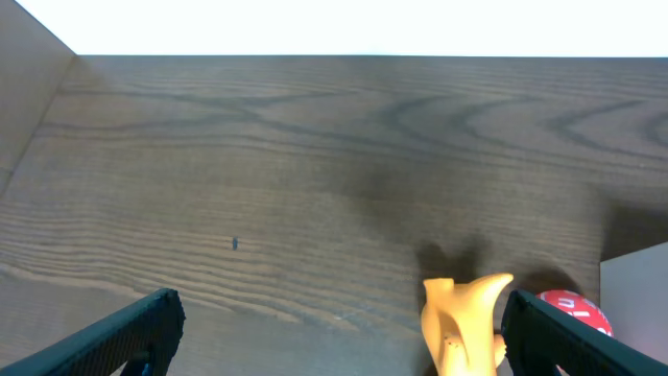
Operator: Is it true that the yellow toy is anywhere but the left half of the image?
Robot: yes
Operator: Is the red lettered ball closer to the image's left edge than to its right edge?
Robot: no
